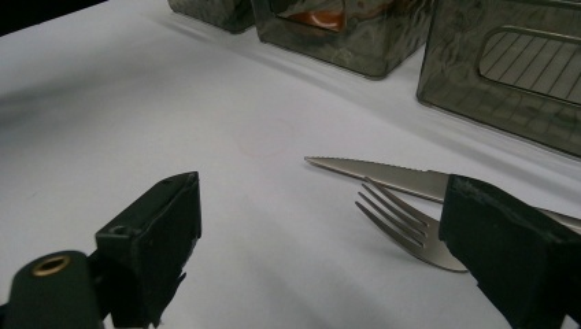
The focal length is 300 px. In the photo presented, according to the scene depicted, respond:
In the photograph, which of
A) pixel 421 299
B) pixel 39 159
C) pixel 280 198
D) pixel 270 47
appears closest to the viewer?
pixel 421 299

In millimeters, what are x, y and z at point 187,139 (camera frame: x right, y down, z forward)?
(-76, -19, 221)

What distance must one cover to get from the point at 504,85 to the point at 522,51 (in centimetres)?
10.5

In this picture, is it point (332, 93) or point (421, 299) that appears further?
point (332, 93)

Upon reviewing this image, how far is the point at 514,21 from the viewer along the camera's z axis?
146mm

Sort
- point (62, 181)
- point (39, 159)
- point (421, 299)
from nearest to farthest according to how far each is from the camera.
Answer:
point (421, 299), point (62, 181), point (39, 159)

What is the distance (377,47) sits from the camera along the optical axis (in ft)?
0.717

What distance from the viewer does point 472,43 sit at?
165 mm

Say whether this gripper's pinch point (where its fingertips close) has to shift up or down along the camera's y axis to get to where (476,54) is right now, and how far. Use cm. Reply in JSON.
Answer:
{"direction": "up", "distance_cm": 6.9}

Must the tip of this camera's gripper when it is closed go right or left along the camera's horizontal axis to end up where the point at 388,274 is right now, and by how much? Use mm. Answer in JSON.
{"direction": "right", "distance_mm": 36}

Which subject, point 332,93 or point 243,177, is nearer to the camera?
point 243,177

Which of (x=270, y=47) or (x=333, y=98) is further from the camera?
(x=270, y=47)

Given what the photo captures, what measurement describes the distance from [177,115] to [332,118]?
12.6cm

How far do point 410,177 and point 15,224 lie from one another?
24.3 centimetres

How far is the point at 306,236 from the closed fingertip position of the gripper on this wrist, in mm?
51

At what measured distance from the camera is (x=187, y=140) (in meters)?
0.219

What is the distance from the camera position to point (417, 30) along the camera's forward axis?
24.1 cm

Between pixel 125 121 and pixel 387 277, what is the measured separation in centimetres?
23.1

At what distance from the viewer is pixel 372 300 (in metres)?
0.128

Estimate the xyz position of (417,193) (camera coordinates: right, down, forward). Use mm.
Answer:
(68, 16, 160)

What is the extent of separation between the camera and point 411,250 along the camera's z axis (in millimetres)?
140

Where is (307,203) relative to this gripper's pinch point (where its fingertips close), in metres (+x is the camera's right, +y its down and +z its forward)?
(0.001, 0.015, 0.055)

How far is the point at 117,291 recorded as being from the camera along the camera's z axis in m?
0.061

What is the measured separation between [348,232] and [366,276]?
0.023 m

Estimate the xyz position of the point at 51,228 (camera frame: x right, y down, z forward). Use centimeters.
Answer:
(-14.6, 3.9, 18.0)

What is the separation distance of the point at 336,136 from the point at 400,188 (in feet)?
0.189

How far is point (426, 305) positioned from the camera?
124 mm
